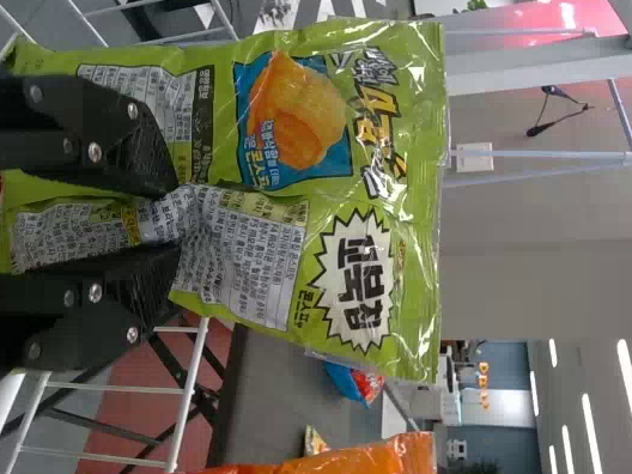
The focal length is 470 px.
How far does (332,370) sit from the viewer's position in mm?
1240

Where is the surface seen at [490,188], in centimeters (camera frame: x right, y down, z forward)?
(52.9, -14.8, 140.8)

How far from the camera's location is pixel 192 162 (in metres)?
0.17

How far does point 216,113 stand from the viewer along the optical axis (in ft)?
0.57

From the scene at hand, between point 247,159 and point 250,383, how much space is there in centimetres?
76.5

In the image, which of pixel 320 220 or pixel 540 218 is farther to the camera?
pixel 540 218

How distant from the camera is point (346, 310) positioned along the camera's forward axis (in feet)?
0.48

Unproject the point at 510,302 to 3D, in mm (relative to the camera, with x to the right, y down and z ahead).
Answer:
(668, 225, 1600)

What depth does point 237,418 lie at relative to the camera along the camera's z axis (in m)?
0.81

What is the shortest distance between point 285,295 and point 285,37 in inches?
3.83

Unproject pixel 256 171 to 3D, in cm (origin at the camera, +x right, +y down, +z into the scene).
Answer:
(-2.0, -2.3, 16.4)

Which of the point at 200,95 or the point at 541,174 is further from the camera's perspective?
the point at 541,174

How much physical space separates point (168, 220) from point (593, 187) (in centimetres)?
141.0

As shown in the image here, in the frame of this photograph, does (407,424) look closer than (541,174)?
No

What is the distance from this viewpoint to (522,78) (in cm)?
23.2

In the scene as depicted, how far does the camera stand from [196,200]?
0.16 m

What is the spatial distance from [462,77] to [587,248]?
1.25 meters

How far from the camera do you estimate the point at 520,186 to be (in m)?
1.38

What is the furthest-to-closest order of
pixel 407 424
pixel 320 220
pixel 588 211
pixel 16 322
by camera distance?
pixel 407 424
pixel 588 211
pixel 320 220
pixel 16 322

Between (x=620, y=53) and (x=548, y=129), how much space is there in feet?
4.62

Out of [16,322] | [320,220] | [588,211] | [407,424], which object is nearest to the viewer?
[16,322]

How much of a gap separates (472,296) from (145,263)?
1586 mm

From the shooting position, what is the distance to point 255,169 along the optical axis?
164 mm
